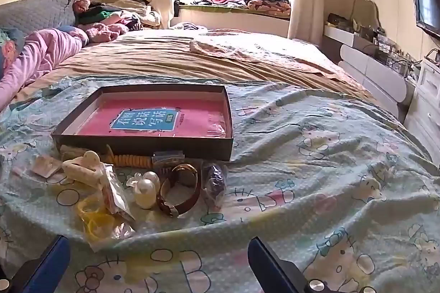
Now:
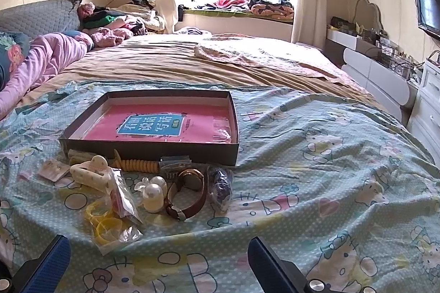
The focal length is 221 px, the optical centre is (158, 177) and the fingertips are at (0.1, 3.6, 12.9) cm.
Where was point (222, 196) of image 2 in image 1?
[216, 191]
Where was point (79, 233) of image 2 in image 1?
[71, 230]
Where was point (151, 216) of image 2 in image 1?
[144, 212]
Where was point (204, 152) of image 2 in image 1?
[198, 147]
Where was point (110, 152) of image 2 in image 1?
[102, 147]
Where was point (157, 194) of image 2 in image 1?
[150, 190]
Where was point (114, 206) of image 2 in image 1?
[105, 202]
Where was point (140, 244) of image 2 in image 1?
[132, 241]
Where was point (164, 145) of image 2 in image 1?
[157, 140]
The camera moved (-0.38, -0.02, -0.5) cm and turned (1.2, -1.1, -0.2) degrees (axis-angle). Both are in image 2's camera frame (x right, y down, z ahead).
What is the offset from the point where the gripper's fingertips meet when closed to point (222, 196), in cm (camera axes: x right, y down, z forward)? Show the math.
Match in image 1: (216, 191)
Lens distortion: small
With the camera's turn undone = (216, 191) rotated by (-1.2, 1.1, 0.2) degrees = (221, 196)
Parallax in x = 221 - 222 = -1 px, too small to triangulate
Depth: about 24.8 cm
Right of the camera: about 7.4 cm
Down from the camera: about 2.1 cm
Offset = (right, down, depth) - fingertips = (7.4, 2.1, 24.8) - (0.1, 3.6, 12.9) = (7.3, -1.5, 11.9) cm
Would closing now pinch that exact spot? no
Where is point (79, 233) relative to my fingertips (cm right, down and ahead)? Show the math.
Match in image 1: (71, 230)
Lens distortion: small
With the camera's turn undone = (71, 230) rotated by (-1.2, 1.1, 0.2) degrees = (75, 234)
Parallax in x = 75 - 79 = -4 px, too small to triangulate
Depth: about 24.0 cm
Right of the camera: about -9.3 cm
Down from the camera: about 6.5 cm
Offset = (right, down, depth) - fingertips = (-9.3, 6.5, 24.0) - (0.1, 3.6, 12.9) = (-9.4, 2.9, 11.1) cm
Would closing now pinch that exact spot? no
